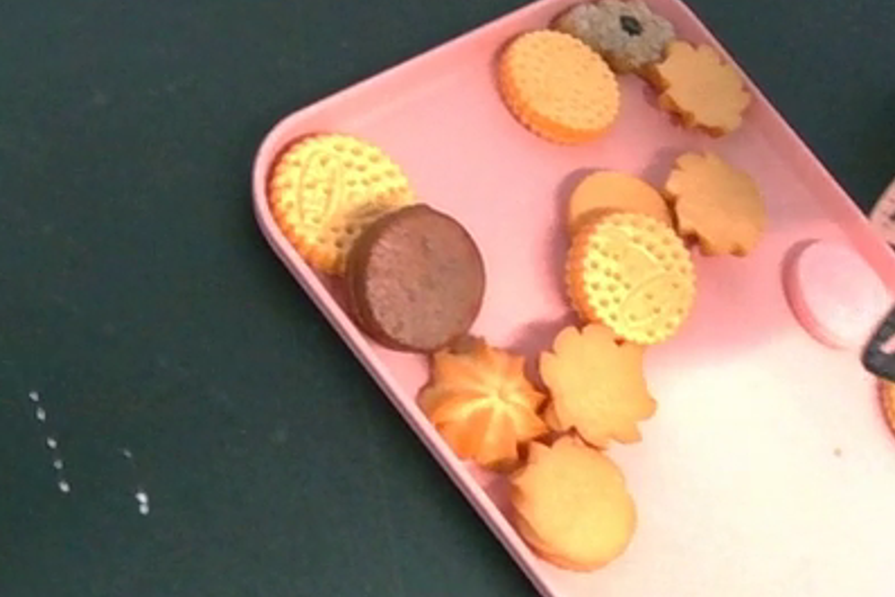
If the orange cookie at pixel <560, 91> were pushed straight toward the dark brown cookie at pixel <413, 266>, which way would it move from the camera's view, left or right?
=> Left.
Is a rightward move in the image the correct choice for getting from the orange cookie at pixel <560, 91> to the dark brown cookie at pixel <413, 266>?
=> No.
